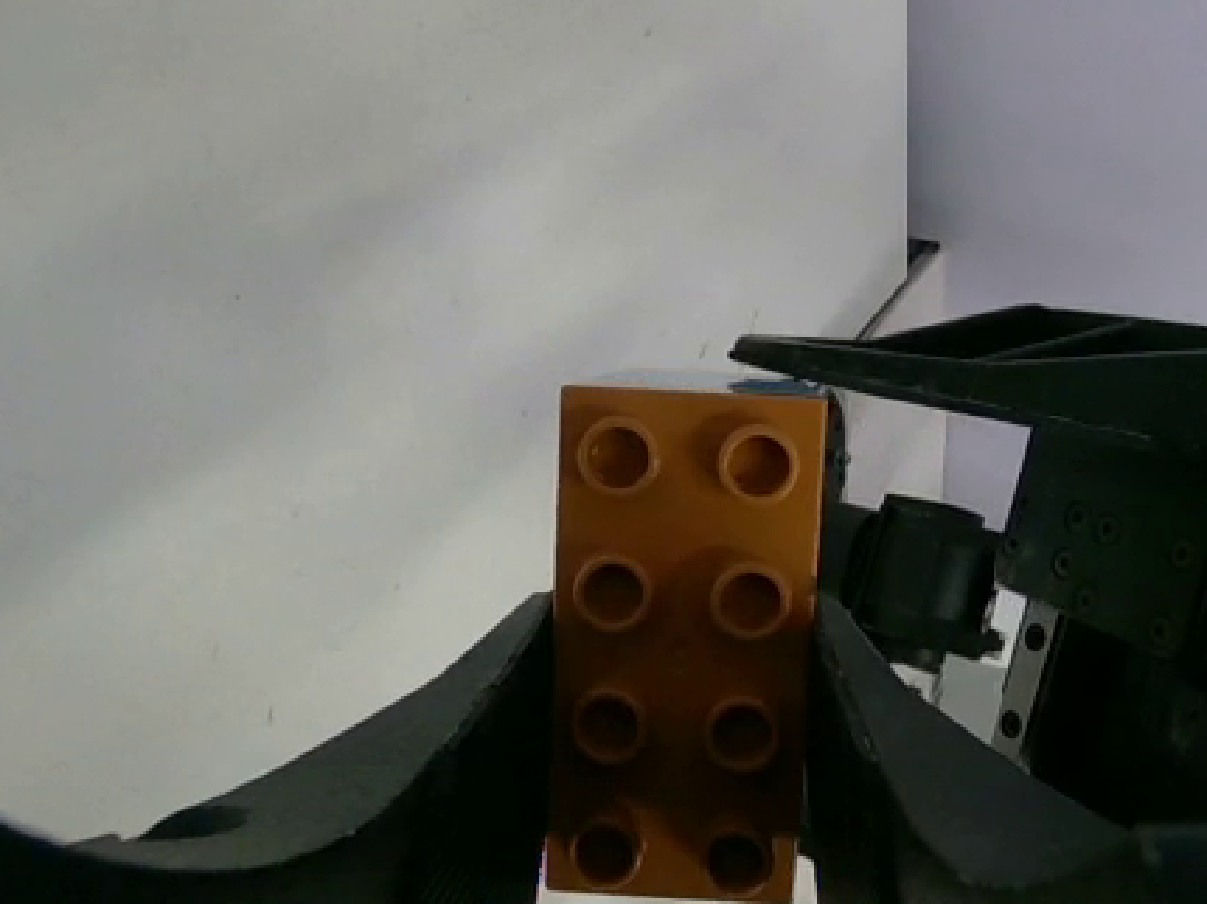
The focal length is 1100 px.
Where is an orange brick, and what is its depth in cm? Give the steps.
Location: (686, 487)
Opposite edges: (666, 896), (696, 392)
Apparent size = √((696 - 666)² + (896 - 392)²) = 505 px
Real size ≈ 6.0 cm
Depth = focal length × real size / apparent size = 1100 × 6.0 / 505 = 13.1 cm
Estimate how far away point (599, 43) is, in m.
0.42
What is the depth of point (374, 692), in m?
0.39
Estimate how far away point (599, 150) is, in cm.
43.4
